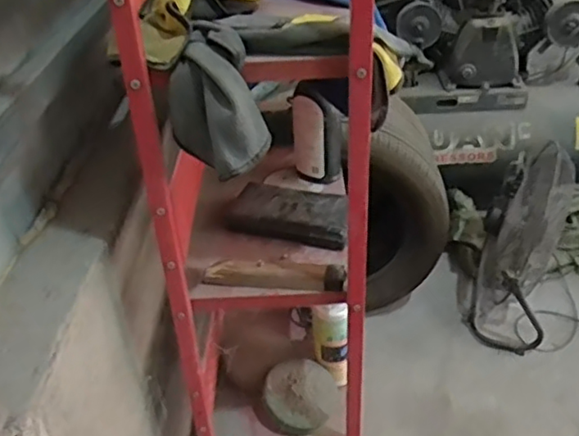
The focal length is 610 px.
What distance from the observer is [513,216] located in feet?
6.062

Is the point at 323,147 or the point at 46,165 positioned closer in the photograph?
the point at 46,165

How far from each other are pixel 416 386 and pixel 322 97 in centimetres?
98.1

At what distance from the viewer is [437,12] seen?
2.012 meters

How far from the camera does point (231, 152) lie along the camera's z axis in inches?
29.82

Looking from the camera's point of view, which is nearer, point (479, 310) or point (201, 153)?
point (201, 153)

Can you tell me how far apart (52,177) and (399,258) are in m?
1.120

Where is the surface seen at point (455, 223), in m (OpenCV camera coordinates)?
(0.599, 0.019, 2.218)

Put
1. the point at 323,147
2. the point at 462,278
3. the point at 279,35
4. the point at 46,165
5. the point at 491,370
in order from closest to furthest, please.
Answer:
the point at 279,35
the point at 46,165
the point at 323,147
the point at 491,370
the point at 462,278

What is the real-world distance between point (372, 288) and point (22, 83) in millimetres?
1279

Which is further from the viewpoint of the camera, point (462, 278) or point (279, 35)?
point (462, 278)

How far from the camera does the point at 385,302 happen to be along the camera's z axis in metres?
1.957

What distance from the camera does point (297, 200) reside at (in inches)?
43.60

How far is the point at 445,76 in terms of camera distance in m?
2.106

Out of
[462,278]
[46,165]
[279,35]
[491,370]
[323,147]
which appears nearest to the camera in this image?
[279,35]

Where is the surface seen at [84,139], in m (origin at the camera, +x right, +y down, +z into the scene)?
(-0.406, -0.155, 1.219)

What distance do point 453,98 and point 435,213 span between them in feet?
1.830

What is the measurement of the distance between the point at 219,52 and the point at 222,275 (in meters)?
0.379

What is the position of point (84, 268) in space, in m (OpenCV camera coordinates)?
(-0.290, 0.071, 0.869)

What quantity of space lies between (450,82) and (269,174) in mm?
1116

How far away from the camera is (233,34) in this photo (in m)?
0.745

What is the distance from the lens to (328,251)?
1040 mm

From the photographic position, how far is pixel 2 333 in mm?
758
